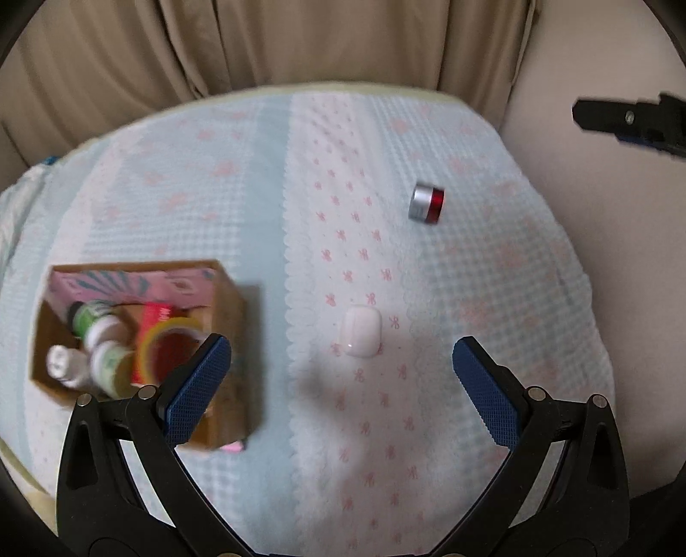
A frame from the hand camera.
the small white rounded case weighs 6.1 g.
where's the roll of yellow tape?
in the box on the left
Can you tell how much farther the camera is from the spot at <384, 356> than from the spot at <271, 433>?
0.051 metres
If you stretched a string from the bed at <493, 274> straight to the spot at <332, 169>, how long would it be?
0.315 metres
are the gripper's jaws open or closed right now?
the gripper is open.
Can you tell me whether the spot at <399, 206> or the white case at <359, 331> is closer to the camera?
the white case at <359, 331>
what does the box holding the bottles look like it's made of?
cardboard
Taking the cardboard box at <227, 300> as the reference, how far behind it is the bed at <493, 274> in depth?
0.096 metres
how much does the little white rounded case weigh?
it weighs 6.1 g.
